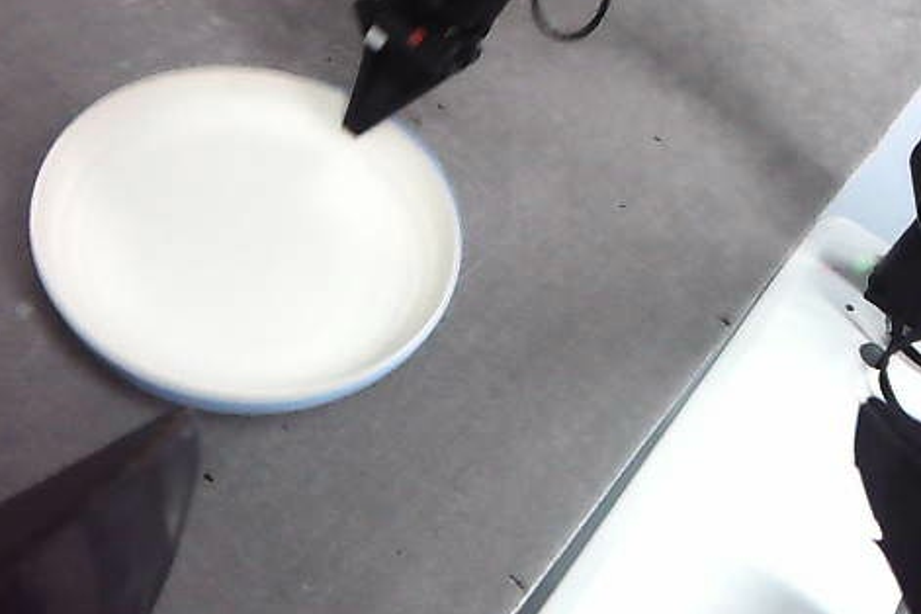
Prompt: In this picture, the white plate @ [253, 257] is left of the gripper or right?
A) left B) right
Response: A

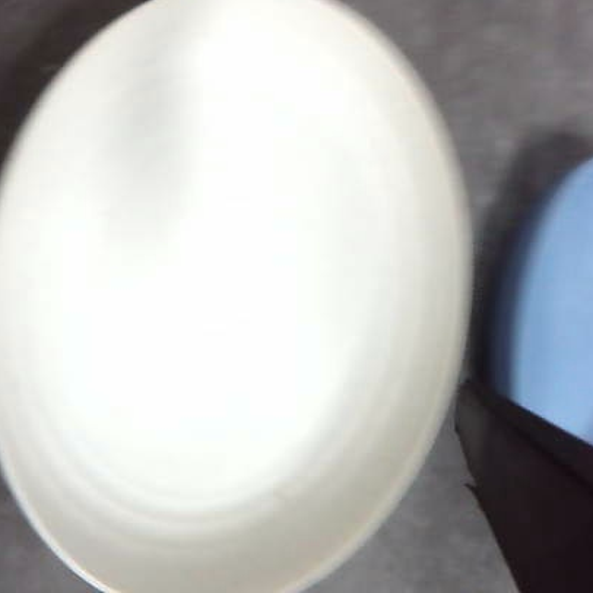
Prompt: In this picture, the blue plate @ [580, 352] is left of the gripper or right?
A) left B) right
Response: B

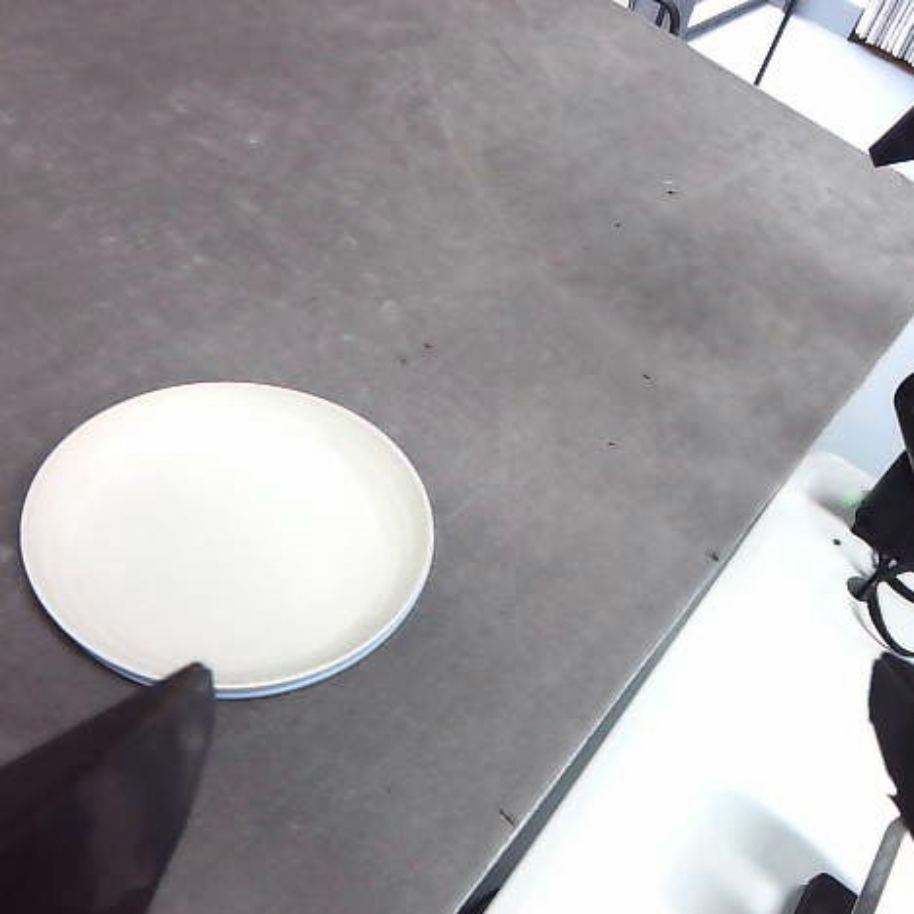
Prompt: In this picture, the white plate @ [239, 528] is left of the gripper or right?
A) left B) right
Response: A

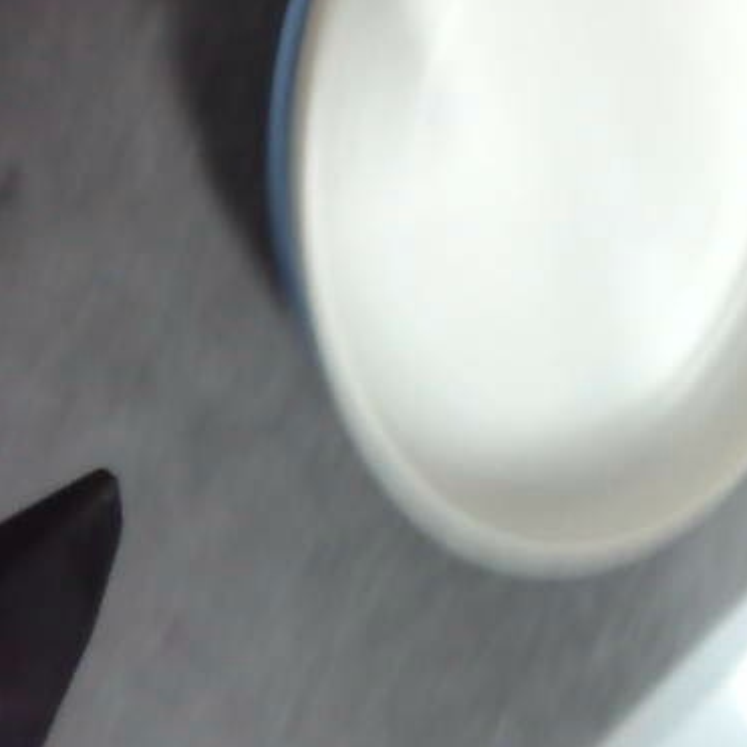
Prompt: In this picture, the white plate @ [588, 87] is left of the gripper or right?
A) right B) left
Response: A

